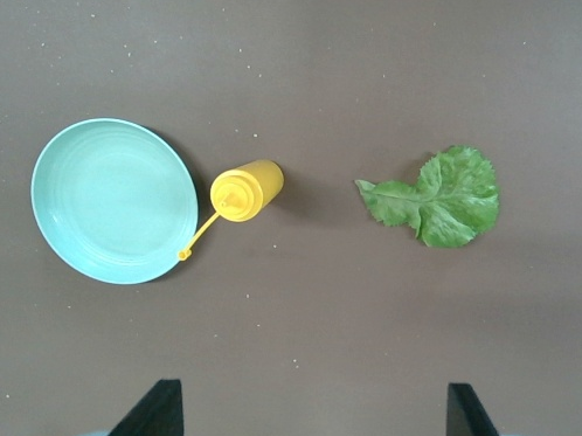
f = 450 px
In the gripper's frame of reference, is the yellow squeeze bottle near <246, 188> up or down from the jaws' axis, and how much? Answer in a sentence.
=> Go 67 millimeters up.
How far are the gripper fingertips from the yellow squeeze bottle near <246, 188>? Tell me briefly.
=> 264 millimeters in a straight line.
